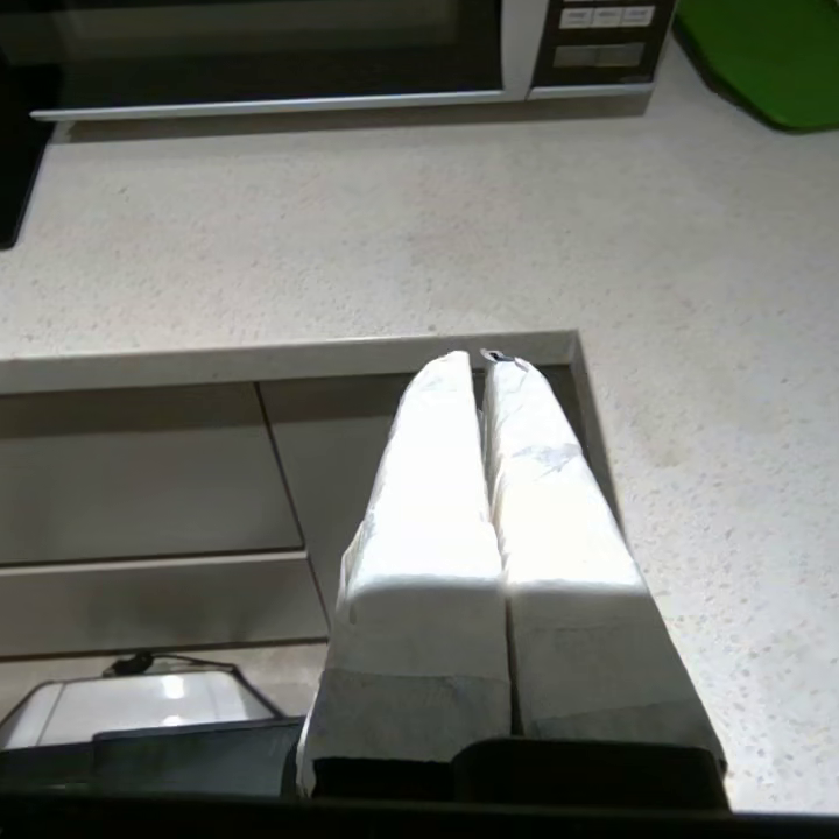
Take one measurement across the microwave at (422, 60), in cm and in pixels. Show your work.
Real size ~ 47.5 cm
Endpoints: (7, 60), (657, 60)
Apparent size = 657 - 7 = 650 px
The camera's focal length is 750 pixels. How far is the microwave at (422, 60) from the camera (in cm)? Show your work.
Distance = focal length * real size / apparent size = 750 * 47.5 / 650 = 54.8 cm
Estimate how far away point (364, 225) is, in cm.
53.9
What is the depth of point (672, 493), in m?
0.436
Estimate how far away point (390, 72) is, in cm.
56.1
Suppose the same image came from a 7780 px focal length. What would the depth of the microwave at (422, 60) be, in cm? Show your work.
Distance = focal length * real size / apparent size = 7780 * 47.5 / 650 = 568.5 cm
